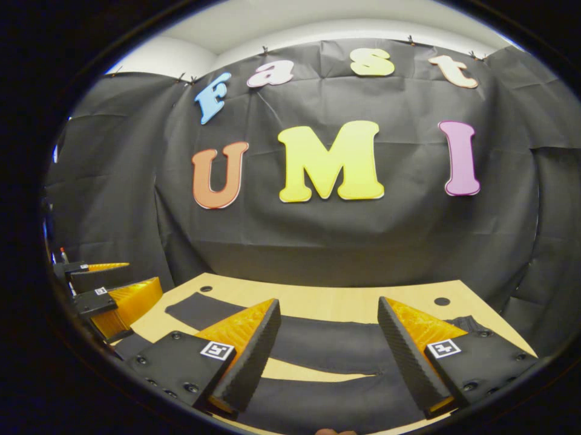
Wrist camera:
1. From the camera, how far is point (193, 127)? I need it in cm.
83.1 cm, roughly.
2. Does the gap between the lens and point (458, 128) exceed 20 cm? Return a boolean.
True
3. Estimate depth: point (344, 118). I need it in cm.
The camera is 60.4 cm from point (344, 118).
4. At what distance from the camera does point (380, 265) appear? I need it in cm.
I'd say 61.0 cm.
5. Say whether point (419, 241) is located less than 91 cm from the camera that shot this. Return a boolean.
True
